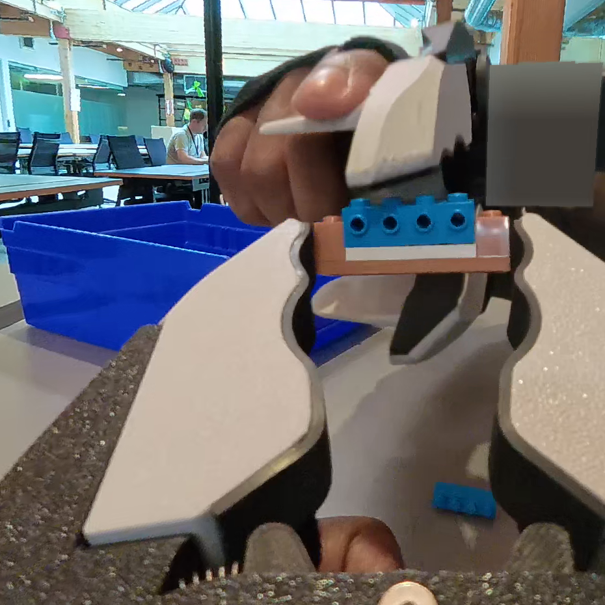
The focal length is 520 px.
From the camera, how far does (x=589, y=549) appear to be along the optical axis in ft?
0.203

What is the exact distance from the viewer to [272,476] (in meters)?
0.071

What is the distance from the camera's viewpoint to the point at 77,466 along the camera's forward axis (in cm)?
7.8

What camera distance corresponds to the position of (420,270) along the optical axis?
0.402 ft

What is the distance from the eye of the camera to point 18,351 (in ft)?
1.658

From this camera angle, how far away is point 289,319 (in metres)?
0.097

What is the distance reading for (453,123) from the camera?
0.464 ft
